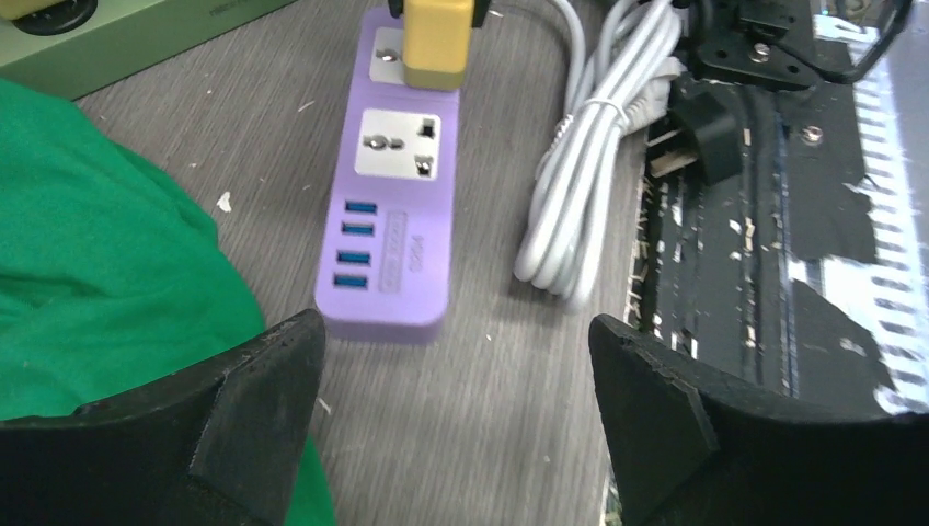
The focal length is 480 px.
Estimate the position of the purple power strip with respect to the gripper's fingertips: three numbers x, y, z in centimeters, camera axes x right, y down, z forward.
[-2.7, -1.9, 2.5]
In the camera frame (x right, y down, z forward), what are the coordinates of the black plug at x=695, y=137 if the origin is placed at the point where the gripper's fingertips meet? Use centimeters.
[10.5, -7.5, 6.0]
